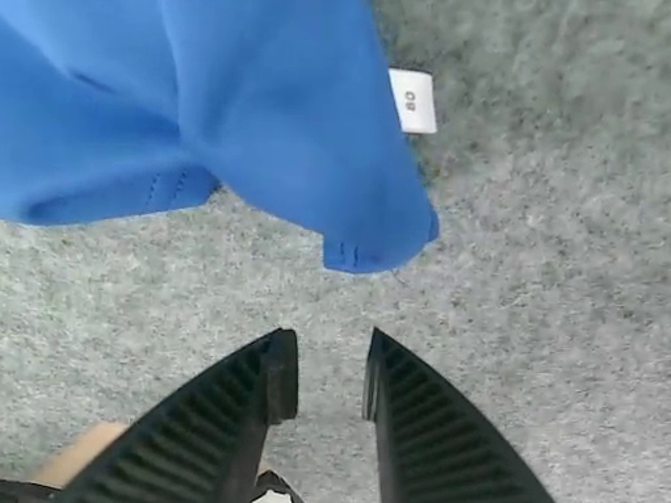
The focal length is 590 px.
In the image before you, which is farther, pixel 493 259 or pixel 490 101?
pixel 493 259

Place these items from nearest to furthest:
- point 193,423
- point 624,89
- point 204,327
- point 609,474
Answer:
1. point 193,423
2. point 624,89
3. point 204,327
4. point 609,474

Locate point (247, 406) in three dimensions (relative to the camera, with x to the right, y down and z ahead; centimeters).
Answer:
(-1.6, 2.8, 10.8)

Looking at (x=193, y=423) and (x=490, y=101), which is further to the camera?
(x=490, y=101)

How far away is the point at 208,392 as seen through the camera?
0.355ft

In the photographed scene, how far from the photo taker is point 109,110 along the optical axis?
16.4cm

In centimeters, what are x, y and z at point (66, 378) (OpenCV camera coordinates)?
(-10.6, 5.0, 23.5)

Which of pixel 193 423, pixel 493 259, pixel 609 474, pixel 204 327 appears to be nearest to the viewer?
pixel 193 423

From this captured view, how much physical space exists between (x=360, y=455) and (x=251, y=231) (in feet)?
0.372

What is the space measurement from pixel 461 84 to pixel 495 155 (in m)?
0.023

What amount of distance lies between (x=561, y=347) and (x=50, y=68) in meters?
0.181

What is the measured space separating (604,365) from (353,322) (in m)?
0.090

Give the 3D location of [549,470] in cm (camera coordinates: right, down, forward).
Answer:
(8.7, 8.9, 24.1)

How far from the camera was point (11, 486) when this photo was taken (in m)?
0.273

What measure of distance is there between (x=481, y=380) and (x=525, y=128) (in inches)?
3.84

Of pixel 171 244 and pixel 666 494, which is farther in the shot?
pixel 666 494

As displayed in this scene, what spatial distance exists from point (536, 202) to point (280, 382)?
100 millimetres

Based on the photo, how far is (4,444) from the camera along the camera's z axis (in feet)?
0.849

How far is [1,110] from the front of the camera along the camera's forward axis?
16.4cm

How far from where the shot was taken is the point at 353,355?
217 mm

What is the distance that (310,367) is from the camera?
0.726 ft

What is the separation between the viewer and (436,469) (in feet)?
0.299

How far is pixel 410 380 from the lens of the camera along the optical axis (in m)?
0.115
